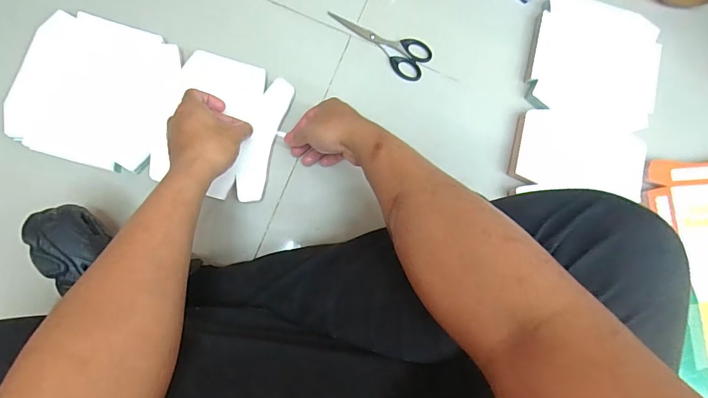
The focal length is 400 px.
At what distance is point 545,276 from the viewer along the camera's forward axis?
0.793ft

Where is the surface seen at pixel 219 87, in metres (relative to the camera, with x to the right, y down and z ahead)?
(-0.175, -0.146, 0.511)

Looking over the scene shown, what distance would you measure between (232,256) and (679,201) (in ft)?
2.240

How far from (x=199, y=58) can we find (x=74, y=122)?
0.566ft

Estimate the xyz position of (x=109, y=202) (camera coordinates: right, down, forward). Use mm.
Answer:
(-316, 4, 502)

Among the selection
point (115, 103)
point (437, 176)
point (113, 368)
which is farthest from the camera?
point (115, 103)

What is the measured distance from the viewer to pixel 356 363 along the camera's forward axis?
36.8 centimetres

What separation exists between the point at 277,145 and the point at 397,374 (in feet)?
1.026

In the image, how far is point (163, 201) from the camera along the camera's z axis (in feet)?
1.104

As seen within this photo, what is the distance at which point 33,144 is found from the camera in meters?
0.474

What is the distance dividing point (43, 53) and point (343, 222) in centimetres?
43.2

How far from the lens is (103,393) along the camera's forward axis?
23.0 cm

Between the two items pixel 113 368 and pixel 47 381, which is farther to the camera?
pixel 113 368

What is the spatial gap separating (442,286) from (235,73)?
397 mm

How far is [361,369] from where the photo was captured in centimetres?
36.6

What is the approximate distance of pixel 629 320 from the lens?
0.284m

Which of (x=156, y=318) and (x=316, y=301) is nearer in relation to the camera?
(x=156, y=318)

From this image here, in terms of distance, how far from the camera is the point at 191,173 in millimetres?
368

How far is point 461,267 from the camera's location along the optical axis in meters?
0.267

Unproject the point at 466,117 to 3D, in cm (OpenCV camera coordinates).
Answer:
(15.7, -11.4, 55.8)

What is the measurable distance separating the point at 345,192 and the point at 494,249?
0.282 metres

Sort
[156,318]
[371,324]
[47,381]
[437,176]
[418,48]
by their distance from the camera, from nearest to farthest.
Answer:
[47,381]
[156,318]
[437,176]
[371,324]
[418,48]

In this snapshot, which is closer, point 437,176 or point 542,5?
point 437,176
